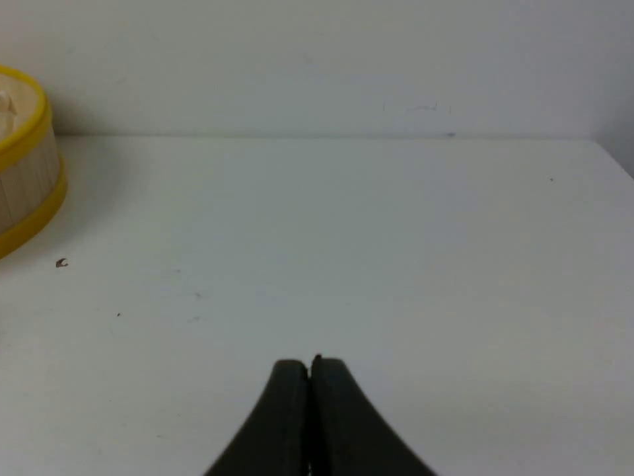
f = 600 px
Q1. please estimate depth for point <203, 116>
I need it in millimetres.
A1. About 561 millimetres from the camera.

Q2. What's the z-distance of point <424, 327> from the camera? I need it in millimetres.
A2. Depth: 354 millimetres.

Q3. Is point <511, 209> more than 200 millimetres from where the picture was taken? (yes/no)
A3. yes

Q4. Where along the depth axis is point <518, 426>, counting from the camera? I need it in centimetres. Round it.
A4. Close to 30 centimetres.

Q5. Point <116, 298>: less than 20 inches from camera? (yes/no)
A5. yes

